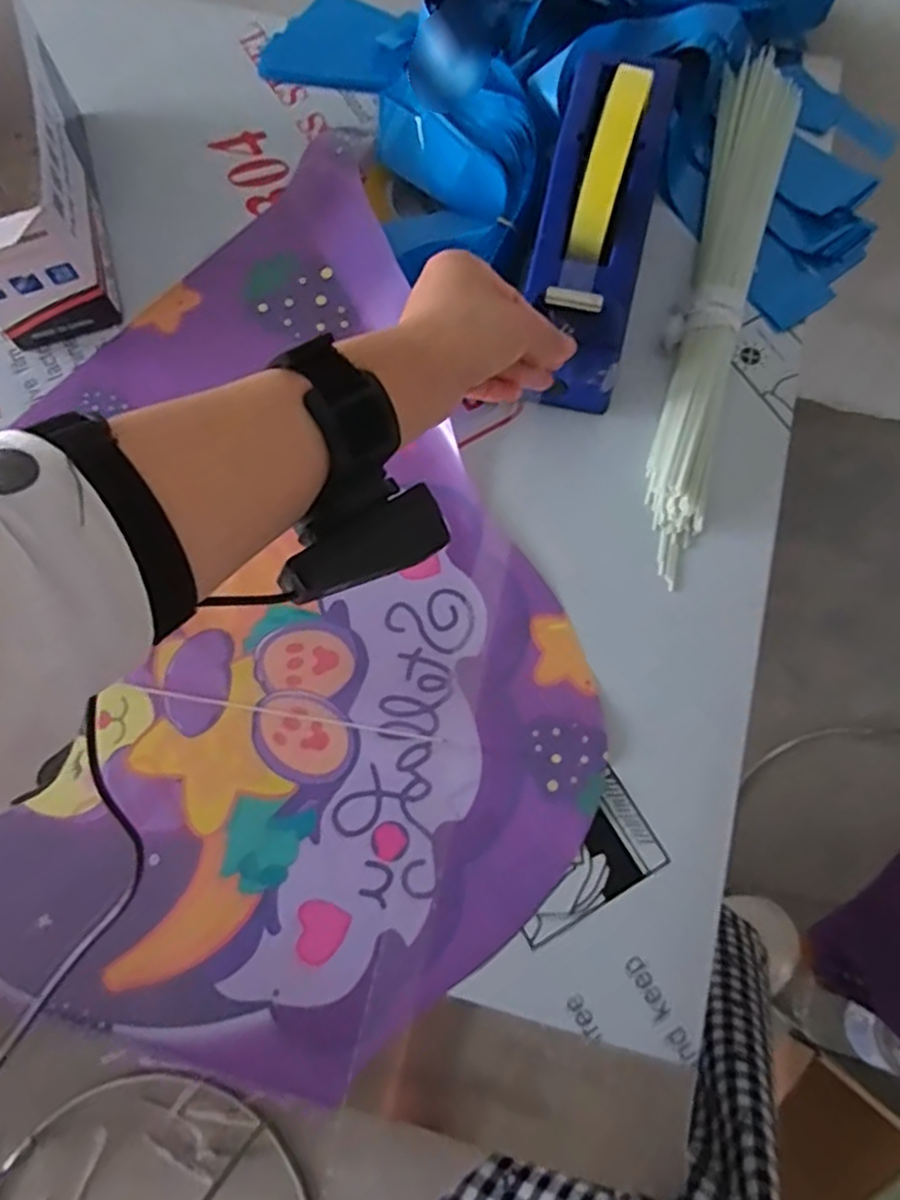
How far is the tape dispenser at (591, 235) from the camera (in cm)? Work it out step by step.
Edges: (627, 61), (553, 406)
Actual span ≈ 21.1 cm
Apparent span = √((627 − 553)² + (406 − 61)²) = 353 px
Focal length ≈ 720 px
Distance from the camera = focal length × actual span ÷ apparent span = 720 × 21.1 ÷ 353 = 43.0 cm
